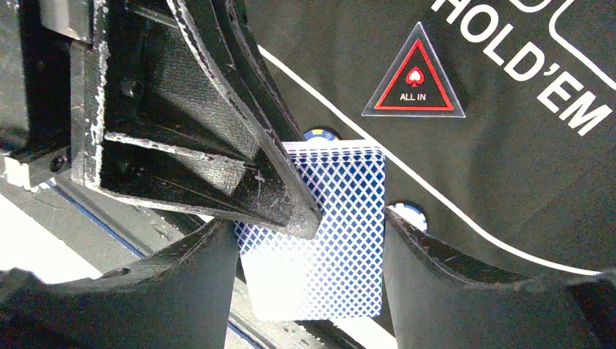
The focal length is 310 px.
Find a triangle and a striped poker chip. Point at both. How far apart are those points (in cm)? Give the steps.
Triangle: pixel (413, 94), depth: about 21.9 cm
Striped poker chip: pixel (313, 134), depth: about 25.1 cm
Offset across the image: about 7.4 cm
Depth offset = 25.1 - 21.9 = 3.2 cm
Straight-line distance = sqrt(offset across the image^2 + depth offset^2) = sqrt(7.4^2 + 3.2^2) = 8.1 cm
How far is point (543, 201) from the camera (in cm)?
23.0
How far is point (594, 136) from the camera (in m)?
0.210
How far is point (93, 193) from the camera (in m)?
0.324
